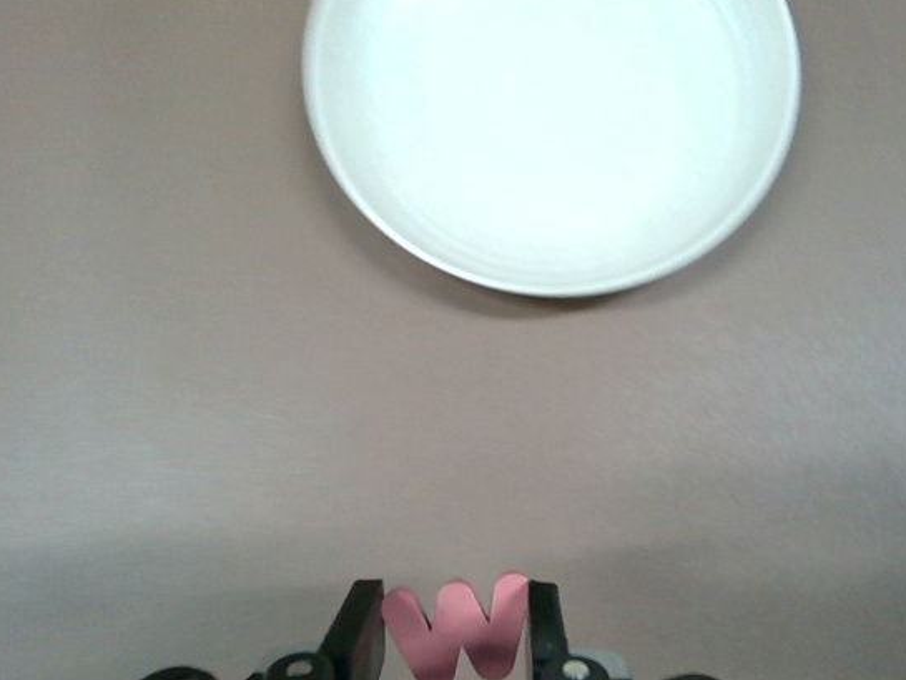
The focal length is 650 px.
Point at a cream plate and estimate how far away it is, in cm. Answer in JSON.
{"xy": [552, 142], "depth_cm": 27.7}
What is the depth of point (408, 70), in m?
0.276
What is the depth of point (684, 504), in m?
0.258
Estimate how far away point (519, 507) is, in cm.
25.8
